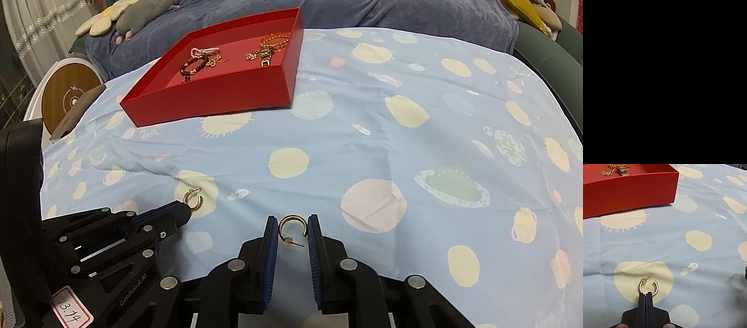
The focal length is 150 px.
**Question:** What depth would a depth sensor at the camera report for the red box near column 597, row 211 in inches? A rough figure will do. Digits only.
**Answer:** 7

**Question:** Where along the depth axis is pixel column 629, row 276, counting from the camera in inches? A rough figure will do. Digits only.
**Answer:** 5

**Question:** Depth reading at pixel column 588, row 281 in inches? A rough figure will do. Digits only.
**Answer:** 5

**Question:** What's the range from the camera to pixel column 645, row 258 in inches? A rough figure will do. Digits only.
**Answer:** 6

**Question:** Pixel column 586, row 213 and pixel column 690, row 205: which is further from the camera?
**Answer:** pixel column 690, row 205

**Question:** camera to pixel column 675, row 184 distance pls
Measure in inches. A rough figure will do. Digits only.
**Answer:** 8

